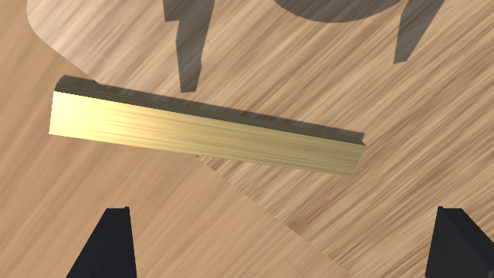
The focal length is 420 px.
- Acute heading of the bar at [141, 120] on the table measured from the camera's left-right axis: 18 deg
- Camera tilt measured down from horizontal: 57 deg
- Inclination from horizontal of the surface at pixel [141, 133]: 0 deg
